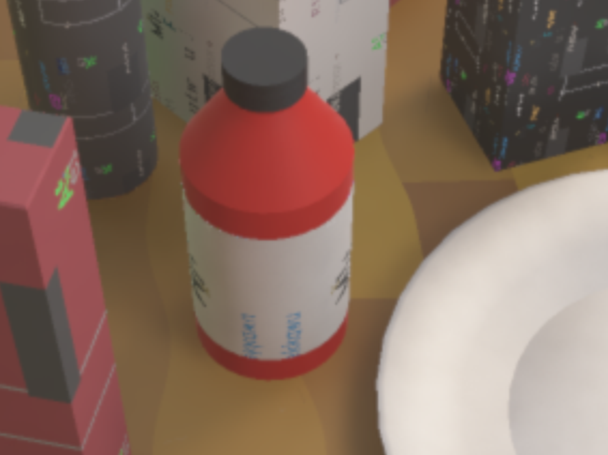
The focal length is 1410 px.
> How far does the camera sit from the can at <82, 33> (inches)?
22.5
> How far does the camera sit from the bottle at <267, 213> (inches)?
19.9
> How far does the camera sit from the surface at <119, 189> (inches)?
25.3
